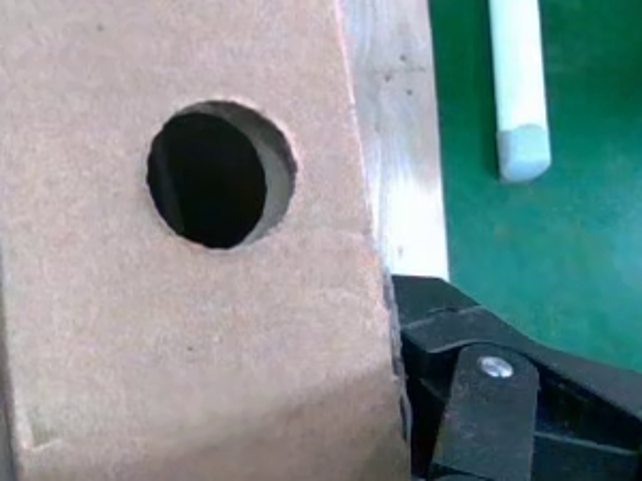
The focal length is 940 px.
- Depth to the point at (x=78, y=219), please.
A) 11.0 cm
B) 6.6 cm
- A)
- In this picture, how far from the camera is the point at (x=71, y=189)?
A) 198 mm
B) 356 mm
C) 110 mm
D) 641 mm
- C)
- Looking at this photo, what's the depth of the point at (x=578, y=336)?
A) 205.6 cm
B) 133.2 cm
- B)
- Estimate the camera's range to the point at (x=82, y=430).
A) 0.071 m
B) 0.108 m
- B)
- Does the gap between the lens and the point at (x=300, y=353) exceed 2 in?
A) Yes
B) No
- A)
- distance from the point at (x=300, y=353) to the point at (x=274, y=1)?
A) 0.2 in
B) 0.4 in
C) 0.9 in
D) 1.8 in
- D)
